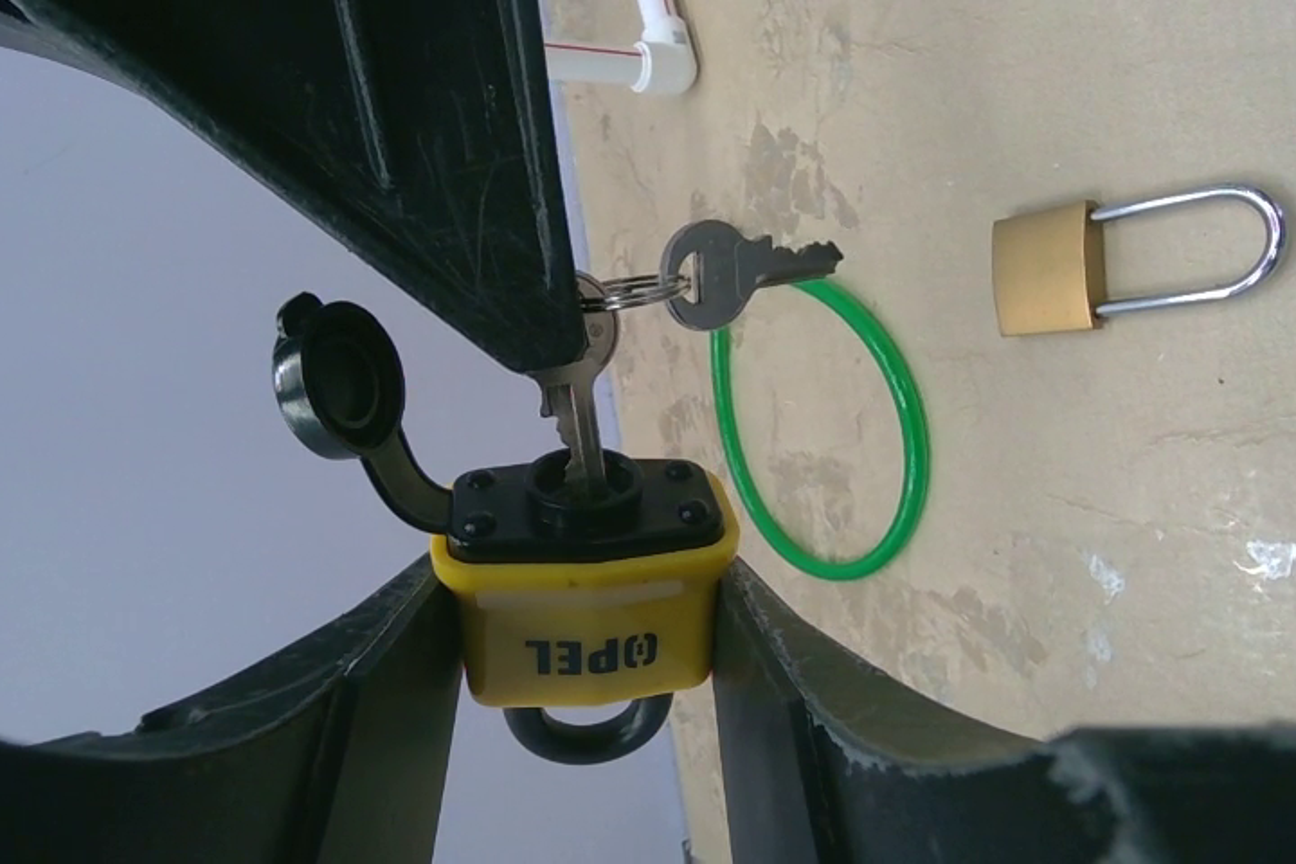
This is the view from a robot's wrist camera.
1. What's the small brass padlock at [1046, 243]'s width in inches? Leave out the unit.
1.8
2. How far is the small brass padlock at [1046, 243] from me, looking through this camera in inches? Leave out the unit.
13.7
